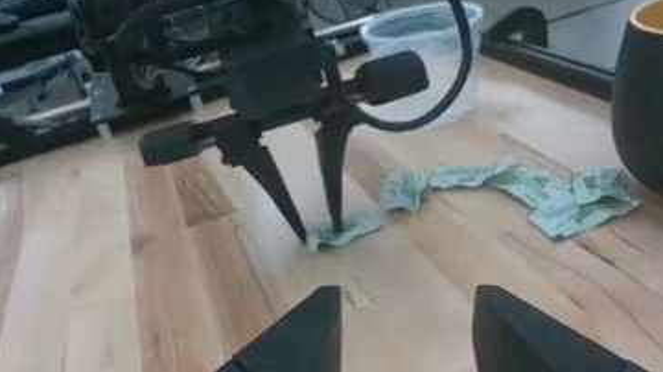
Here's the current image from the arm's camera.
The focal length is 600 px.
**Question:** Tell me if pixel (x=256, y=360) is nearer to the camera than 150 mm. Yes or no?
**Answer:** yes

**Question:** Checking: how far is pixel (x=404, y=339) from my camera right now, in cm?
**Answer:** about 30.2 cm

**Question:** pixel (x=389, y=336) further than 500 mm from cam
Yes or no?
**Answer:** no

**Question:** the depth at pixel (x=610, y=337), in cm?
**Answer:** about 27.5 cm

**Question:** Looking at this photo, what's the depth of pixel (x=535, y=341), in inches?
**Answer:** about 3.1 in

